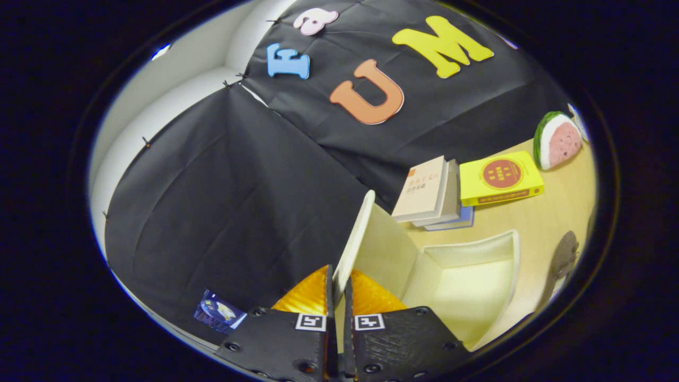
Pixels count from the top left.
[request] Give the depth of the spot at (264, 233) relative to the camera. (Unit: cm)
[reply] about 77.6 cm
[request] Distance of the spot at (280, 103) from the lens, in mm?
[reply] about 873 mm
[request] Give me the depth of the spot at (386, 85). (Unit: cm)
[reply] about 59.1 cm
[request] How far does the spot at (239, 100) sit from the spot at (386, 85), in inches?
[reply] about 36.8 in
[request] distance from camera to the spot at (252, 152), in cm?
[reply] about 81.6 cm
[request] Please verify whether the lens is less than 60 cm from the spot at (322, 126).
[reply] no
